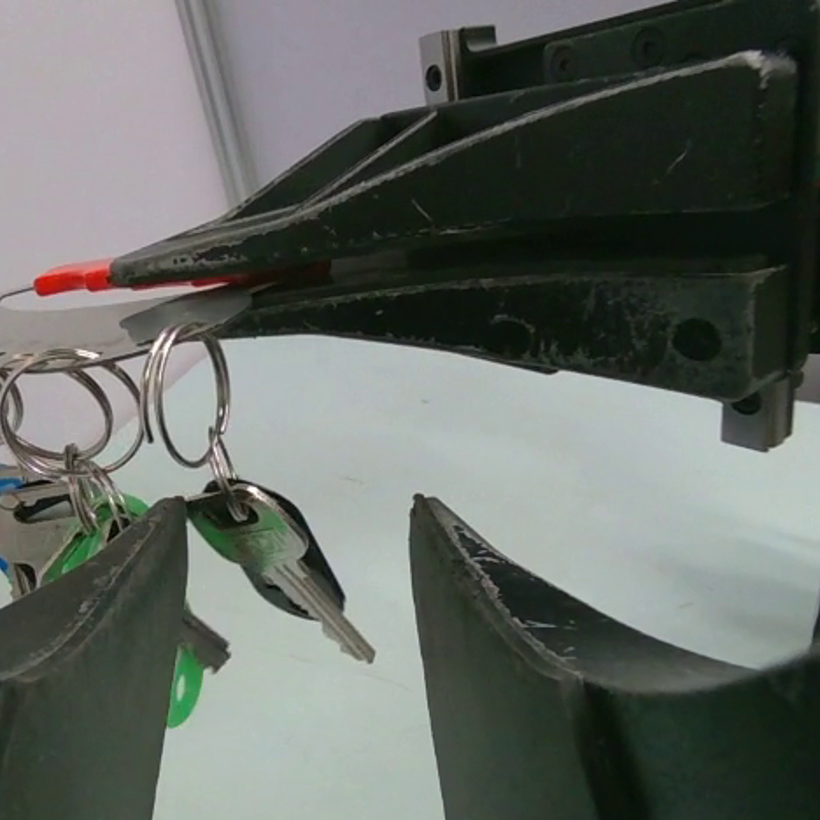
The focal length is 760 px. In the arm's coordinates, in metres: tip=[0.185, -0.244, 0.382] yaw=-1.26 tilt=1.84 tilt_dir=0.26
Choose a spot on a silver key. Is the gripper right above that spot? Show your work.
Silver key: pixel (261, 542)
Going straight down, the gripper lands at: (300, 523)
Gap right in the picture ≈ -0.008 m
Gap up in the picture ≈ -0.004 m
Picture right, in the arm's axes = (cos(yaw), sin(yaw)) = (cos(-1.26), sin(-1.26)) = (0.306, -0.952)
Picture up, in the arm's axes = (-sin(yaw), cos(yaw)) = (0.952, 0.306)
Move = gap right × picture right + gap up × picture up = -0.008 × (0.306, -0.952) + (-0.004) × (0.952, 0.306) = (-0.006, 0.006) m
New position = tip + move = (0.185, -0.244) + (-0.006, 0.006) = (0.179, -0.238) m
Distance to move = √((-0.006)² + 0.006²) = 0.008 m
Lined up (within 0.02 m)? 0.008 < 0.02, so yes
